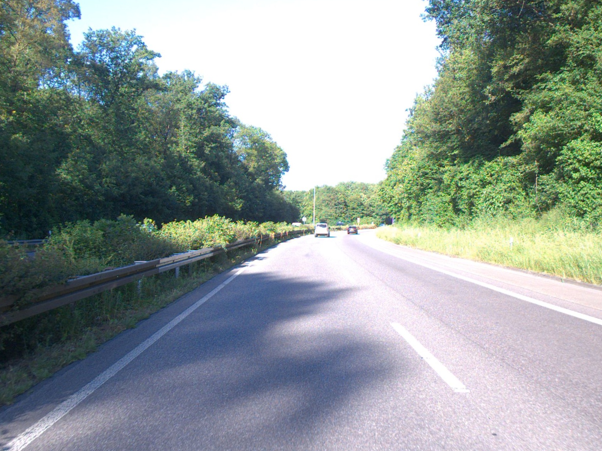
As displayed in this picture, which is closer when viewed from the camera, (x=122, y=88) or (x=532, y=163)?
(x=532, y=163)

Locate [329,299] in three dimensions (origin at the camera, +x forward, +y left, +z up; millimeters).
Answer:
(13004, -585, -1481)

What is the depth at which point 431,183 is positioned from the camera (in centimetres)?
6373

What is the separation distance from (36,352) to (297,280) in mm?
10335

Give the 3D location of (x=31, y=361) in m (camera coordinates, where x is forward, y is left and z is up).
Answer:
(7.08, 3.03, -1.46)

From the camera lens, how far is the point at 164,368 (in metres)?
6.74

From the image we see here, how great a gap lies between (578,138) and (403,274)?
39.4 feet

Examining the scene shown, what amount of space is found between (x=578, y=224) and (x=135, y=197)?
54368 mm

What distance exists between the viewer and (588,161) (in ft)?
87.7

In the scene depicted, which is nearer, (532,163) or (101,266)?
(101,266)

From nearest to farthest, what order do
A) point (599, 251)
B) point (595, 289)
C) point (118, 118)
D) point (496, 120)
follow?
point (595, 289)
point (599, 251)
point (496, 120)
point (118, 118)

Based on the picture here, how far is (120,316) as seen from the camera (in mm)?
9929

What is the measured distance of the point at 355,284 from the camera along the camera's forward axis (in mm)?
16545

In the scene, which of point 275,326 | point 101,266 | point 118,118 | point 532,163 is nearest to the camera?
point 275,326

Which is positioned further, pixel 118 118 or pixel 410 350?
pixel 118 118

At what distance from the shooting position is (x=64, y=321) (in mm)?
8165

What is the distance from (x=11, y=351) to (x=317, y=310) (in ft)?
17.8

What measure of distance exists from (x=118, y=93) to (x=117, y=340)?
76711mm

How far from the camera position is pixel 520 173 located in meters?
34.8

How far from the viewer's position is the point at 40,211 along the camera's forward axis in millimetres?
48460

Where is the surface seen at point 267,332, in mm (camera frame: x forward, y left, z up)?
(8981, 476, -1463)

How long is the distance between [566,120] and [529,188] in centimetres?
890

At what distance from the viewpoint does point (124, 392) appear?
5.73m
